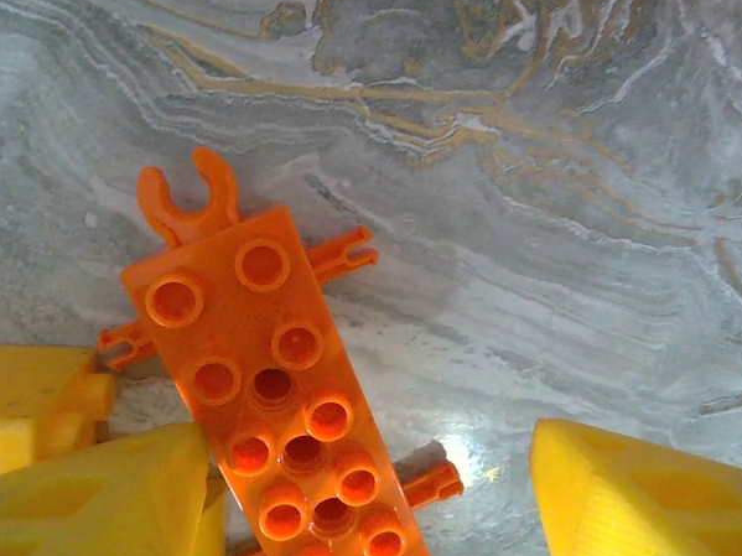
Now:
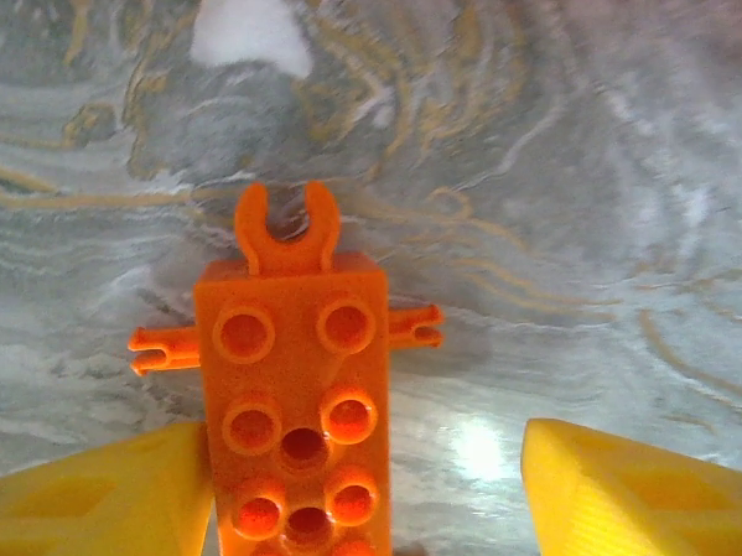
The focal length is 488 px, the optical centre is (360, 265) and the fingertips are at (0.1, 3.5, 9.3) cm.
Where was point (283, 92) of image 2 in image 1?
[447, 9]
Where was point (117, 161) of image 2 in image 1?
[302, 55]
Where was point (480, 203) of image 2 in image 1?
[596, 127]
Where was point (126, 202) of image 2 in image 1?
[306, 93]
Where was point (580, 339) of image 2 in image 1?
[666, 260]
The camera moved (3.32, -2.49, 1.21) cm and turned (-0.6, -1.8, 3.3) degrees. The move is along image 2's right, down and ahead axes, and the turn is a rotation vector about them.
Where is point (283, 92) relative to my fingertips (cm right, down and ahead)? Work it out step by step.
In image 1: (447, 9)
Lens distortion: small
Corrected for the turn = (447, 9) rotated by (0.6, 1.8, -3.3) degrees = (448, -4)
Shift in x = 448 − 283 = 165 px
Pixels from centre = 448 − 360 = 88 px
Depth = (focal length × move right − pixels from centre × move ahead) ÷ shift = (488 × 3.32 − 88 × 1.21) ÷ 165 = (1620.16 − 106.48) ÷ 165 = 1513.68 ÷ 165 = 9.2 cm
Right of the camera = (x − centre x) × depth ÷ focal length = (283 − 360) × 9.2 ÷ 488 = -1.5 cm
Down from the camera = (y − centre y) × depth ÷ focal length = (92 − 265) × 9.2 ÷ 488 = -3.3 cm
Offset = (right, down, depth) − fingertips = (-1.5, -3.3, 9.2) − (0.1, 3.5, 9.3) = (-1.6, -6.8, -0.1) cm
Between the fingers? no
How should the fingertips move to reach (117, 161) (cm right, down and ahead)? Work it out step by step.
In image 1: (302, 55)
Lens distortion: small
Corrected for the turn = (302, 55) rotated by (0.6, 1.8, -3.3) degrees = (305, 53)
Shift in x = 305 − 117 = 188 px
Pixels from centre = 305 − 360 = -55 px
Depth = (focal length × move right − pixels from centre × move ahead) ÷ shift = (488 × 3.32 − (-55) × 1.21) ÷ 188 = (1620.16 − (-66.55)) ÷ 188 = 1686.71 ÷ 188 = 9.0 cm
Right of the camera = (x − centre x) × depth ÷ focal length = (117 − 360) × 9.0 ÷ 488 = -4.5 cm
Down from the camera = (y − centre y) × depth ÷ focal length = (161 − 265) × 9.0 ÷ 488 = -1.9 cm
Offset = (right, down, depth) − fingertips = (-4.5, -1.9, 9.0) − (0.1, 3.5, 9.3) = (-4.6, -5.4, -0.3) cm
Between the fingers? no
